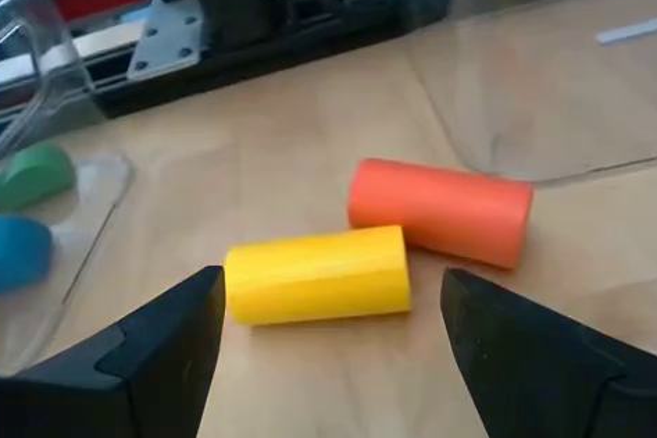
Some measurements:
Which way does the orange cylinder at 445,210 slide in the picture if it's pulled toward the yellow cylinder at 320,276, left or right?
A. left
B. right
A
After a horizontal mirror of the image, is the yellow cylinder at 320,276 found to the right or left of the orange cylinder at 445,210?
A. right
B. left
A
